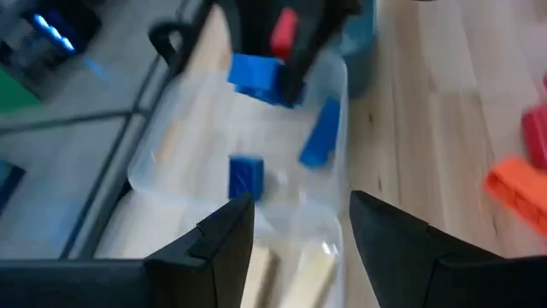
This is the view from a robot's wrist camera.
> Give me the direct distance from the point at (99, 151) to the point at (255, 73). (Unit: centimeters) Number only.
218.5
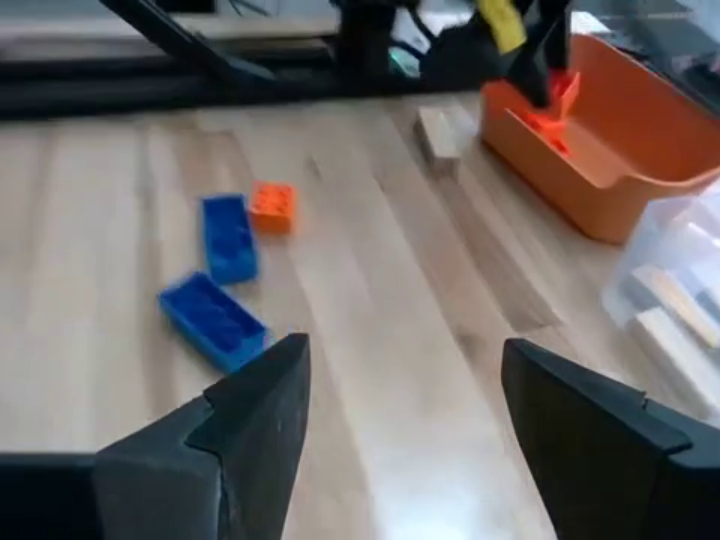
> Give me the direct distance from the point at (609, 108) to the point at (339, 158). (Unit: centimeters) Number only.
27.7
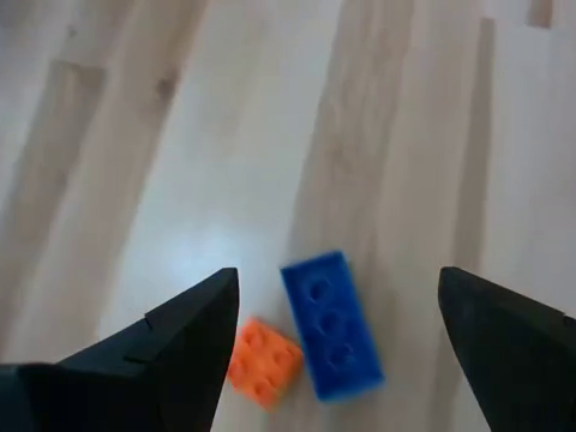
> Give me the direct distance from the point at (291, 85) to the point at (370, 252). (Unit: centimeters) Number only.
11.2
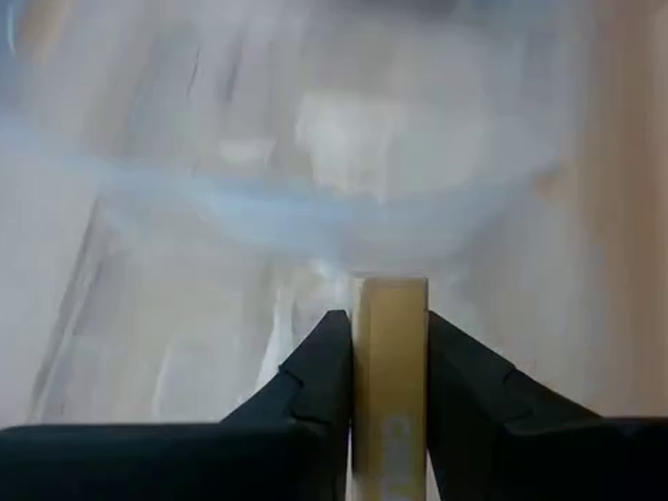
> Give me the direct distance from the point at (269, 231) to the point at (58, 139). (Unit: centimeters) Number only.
12.3
